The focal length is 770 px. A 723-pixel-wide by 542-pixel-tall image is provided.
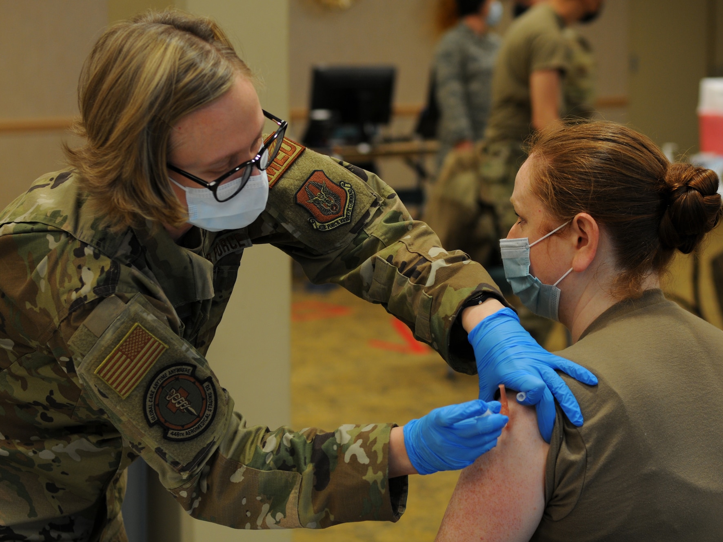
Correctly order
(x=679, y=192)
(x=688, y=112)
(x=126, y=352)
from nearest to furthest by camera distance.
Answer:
(x=126, y=352)
(x=679, y=192)
(x=688, y=112)

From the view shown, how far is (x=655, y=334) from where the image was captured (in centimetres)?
105

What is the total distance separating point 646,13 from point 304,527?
780cm

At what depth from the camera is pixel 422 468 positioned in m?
0.99

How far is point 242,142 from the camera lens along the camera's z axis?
3.26 feet

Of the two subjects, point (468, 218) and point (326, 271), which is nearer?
point (326, 271)

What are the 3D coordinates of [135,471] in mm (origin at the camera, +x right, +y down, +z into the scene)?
(-468, 415, 1601)

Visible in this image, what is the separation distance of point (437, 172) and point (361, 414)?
1670mm

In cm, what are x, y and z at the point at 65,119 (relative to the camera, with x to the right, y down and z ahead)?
(-207, -106, 541)

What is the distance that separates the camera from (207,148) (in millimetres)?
970

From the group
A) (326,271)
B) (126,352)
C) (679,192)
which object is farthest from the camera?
(326,271)

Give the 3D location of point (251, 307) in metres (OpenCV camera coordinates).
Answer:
(-0.24, 0.08, 1.71)

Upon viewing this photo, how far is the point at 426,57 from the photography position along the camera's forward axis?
6854 millimetres

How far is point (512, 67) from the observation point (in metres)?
2.94

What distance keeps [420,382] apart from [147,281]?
8.91ft

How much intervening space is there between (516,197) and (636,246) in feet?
0.71

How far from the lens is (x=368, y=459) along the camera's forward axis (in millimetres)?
970

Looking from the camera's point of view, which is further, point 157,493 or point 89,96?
point 157,493

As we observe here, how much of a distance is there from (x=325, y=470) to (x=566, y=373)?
339 millimetres

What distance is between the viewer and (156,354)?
3.03ft

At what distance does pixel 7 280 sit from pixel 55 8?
4.80m

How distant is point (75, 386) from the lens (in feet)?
3.38

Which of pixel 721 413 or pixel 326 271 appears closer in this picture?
pixel 721 413
